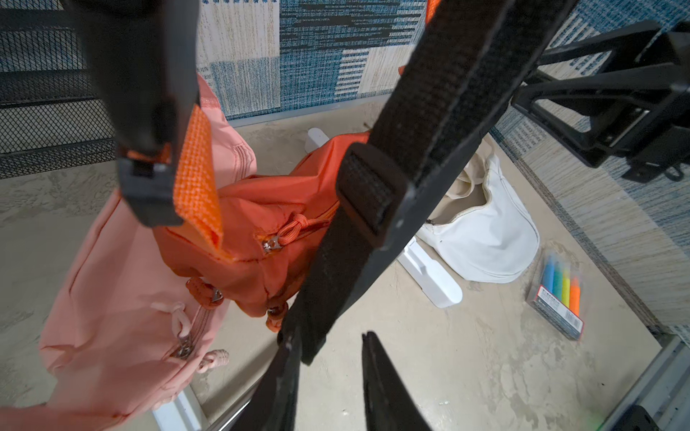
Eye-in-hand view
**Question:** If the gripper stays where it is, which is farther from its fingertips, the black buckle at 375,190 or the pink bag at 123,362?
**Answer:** the pink bag

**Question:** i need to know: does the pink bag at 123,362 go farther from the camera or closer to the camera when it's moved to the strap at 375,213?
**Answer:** closer

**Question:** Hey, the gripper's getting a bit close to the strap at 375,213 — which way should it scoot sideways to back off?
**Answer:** left

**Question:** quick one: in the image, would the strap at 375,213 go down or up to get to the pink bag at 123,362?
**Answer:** down

